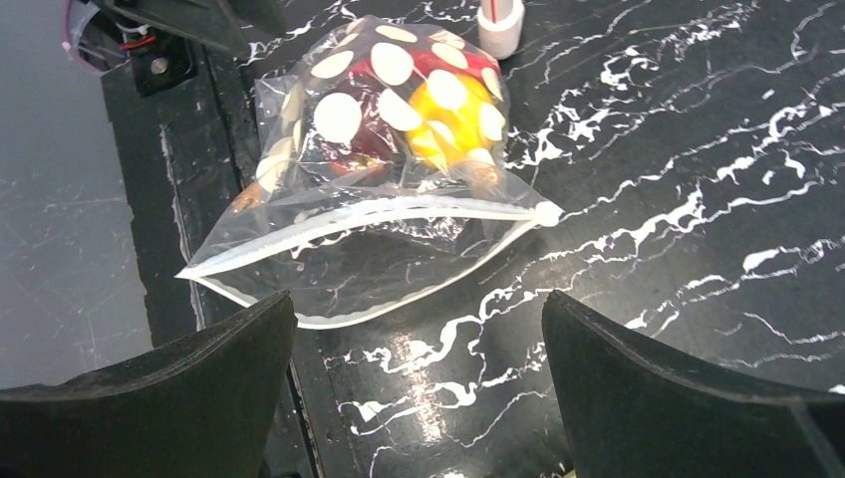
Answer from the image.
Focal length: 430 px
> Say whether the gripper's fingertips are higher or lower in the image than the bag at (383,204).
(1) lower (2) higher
1
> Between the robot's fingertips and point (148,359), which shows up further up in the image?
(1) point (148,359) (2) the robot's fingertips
2
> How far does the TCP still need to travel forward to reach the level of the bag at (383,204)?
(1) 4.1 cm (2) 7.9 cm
2
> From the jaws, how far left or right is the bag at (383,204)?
1.8 cm left
